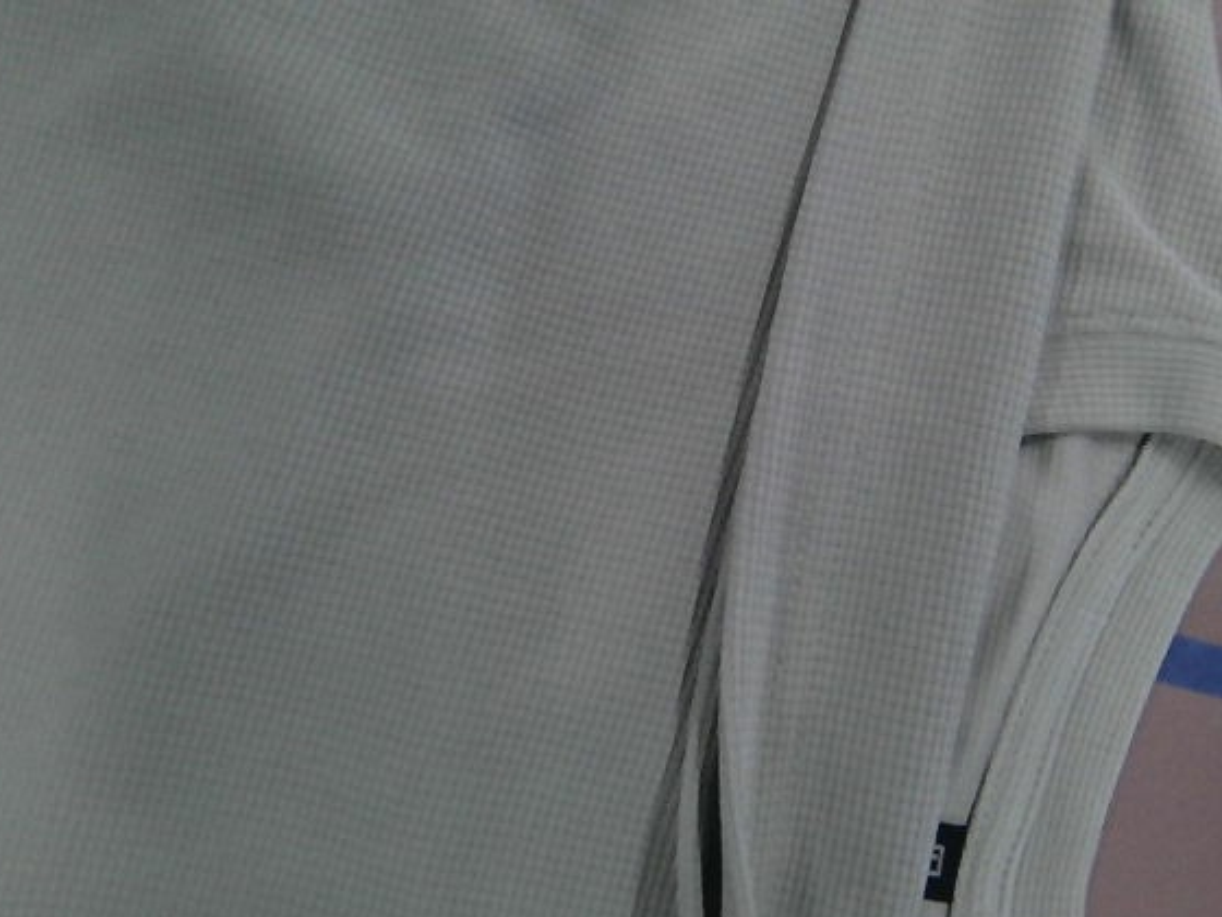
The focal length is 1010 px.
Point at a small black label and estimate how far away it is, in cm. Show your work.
Pixel: (943, 863)
Opposite edges: (936, 901), (953, 824)
Apparent span = sqrt((953 - 936)^2 + (901 - 824)^2) = 79 px
True span ≈ 1.4 cm
Distance from the camera = focal length * true span / apparent span = 1010 * 1.4 / 79 = 17.9 cm
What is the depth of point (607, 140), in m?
0.186
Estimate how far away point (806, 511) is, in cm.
18.3
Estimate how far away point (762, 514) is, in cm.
18.1
